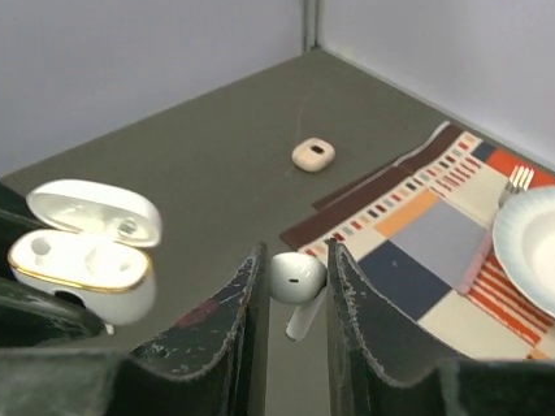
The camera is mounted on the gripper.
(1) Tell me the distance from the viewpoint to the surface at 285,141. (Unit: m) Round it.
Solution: 0.71 metres.
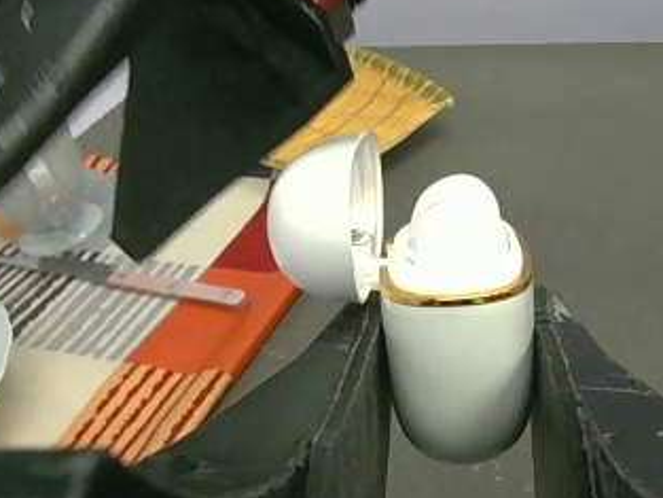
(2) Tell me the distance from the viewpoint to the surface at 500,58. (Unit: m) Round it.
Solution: 0.73 metres.
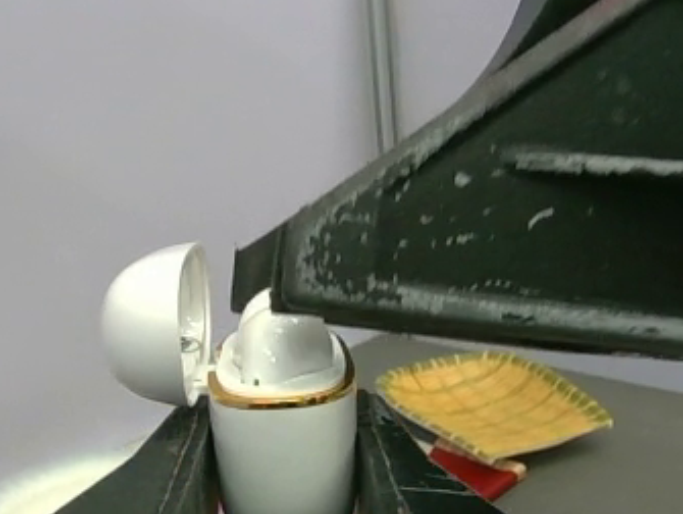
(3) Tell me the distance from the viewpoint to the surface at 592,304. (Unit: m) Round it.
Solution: 0.11 metres.
